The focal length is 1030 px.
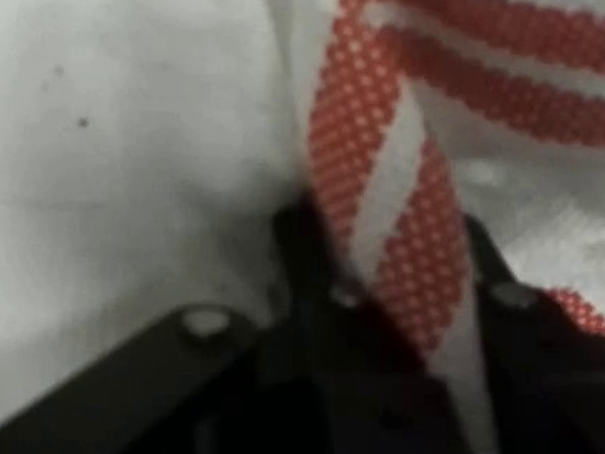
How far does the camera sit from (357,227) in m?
0.14

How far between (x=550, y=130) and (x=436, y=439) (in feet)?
0.25

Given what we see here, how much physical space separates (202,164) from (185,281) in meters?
0.02

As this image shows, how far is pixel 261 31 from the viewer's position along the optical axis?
152 millimetres

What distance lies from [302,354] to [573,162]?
6.4 centimetres

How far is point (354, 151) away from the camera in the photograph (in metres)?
0.14

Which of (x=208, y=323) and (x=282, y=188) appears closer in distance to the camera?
(x=208, y=323)

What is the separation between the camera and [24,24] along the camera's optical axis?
0.15m

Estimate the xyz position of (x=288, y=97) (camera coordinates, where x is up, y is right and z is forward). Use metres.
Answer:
(0.019, -0.002, 0.154)

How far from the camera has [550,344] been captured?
12.6 cm

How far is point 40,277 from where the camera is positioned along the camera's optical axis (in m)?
0.16

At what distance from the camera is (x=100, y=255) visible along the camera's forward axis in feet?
0.53

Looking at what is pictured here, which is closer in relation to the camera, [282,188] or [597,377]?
[597,377]

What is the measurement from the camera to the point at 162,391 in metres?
0.11

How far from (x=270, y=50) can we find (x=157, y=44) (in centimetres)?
1.7

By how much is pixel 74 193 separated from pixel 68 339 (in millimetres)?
23

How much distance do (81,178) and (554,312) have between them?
72 mm

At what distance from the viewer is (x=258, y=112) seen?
0.15 meters

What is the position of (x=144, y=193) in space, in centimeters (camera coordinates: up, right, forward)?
(0.5, -2.5, 16.0)

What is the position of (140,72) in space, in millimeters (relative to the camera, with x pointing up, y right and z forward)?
(24, -25, 155)
